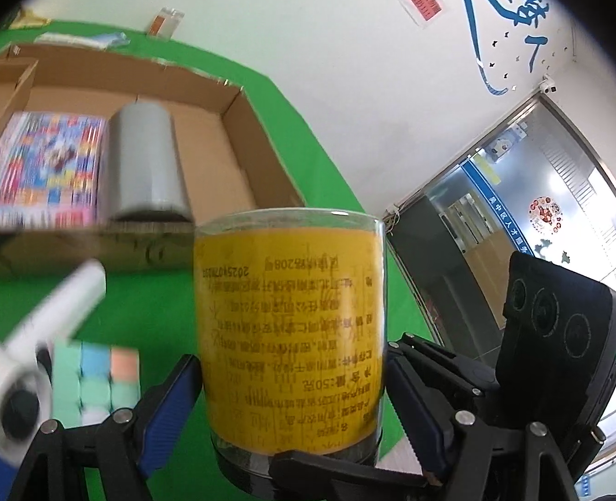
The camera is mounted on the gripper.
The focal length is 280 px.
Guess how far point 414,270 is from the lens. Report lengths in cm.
approximately 234.3 cm

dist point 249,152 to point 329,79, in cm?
approximately 92.5 cm

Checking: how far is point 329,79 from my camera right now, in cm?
approximately 108.8 cm

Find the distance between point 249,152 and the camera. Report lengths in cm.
approximately 41.8 cm

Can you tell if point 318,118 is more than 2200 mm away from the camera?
no

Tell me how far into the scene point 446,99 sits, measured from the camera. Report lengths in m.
approximately 1.384 m

